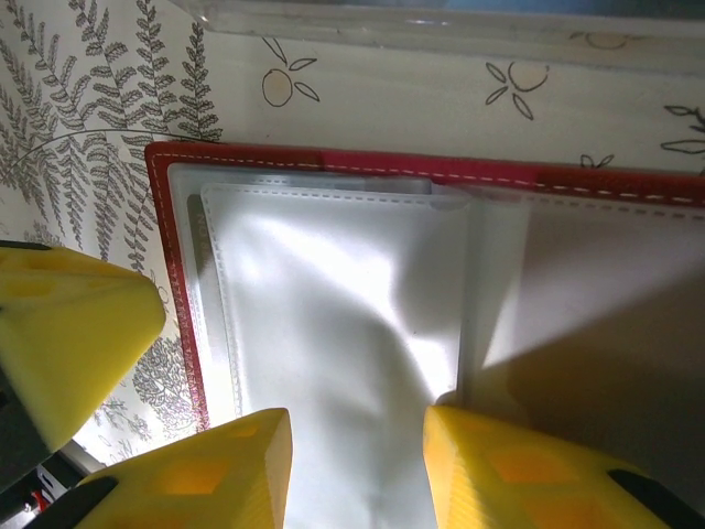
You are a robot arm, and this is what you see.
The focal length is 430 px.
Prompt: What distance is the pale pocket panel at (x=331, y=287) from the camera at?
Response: 3.9 inches

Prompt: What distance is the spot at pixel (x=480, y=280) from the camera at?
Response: 3.2 inches

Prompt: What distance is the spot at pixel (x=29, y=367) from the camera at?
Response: 3.5 inches

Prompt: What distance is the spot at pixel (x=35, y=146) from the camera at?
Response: 6.5 inches

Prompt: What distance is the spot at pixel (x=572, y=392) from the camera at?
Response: 3.1 inches

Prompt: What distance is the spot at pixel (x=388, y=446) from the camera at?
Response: 4.3 inches

